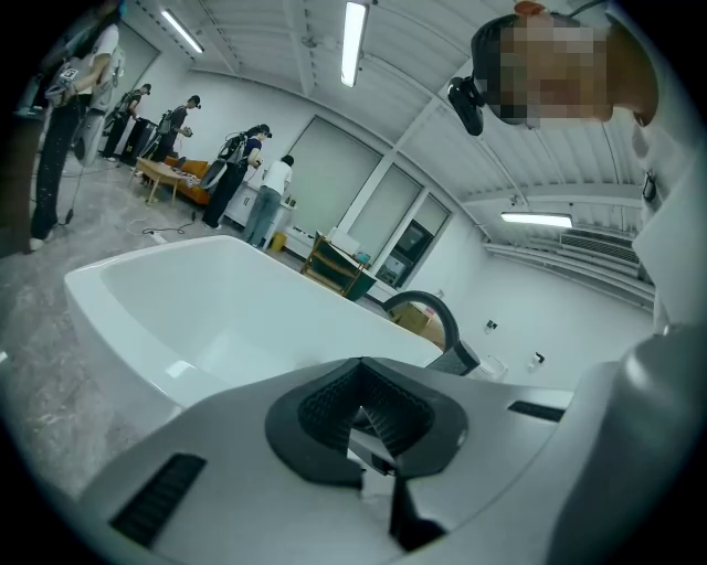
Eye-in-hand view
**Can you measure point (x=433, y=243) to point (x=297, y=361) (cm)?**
322.9 cm

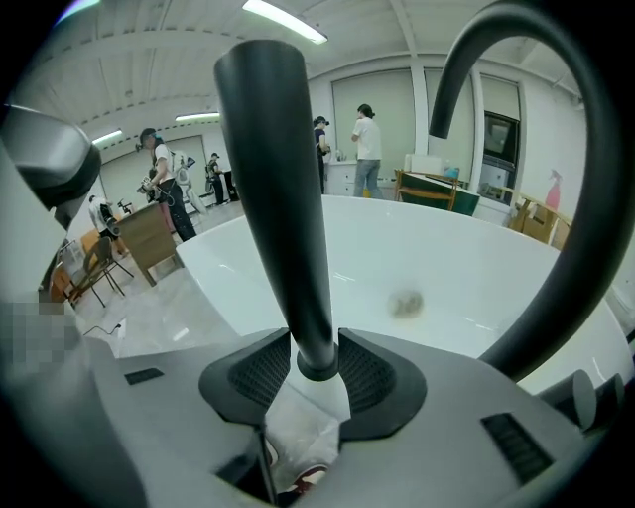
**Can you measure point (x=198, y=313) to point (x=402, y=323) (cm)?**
119.5 cm

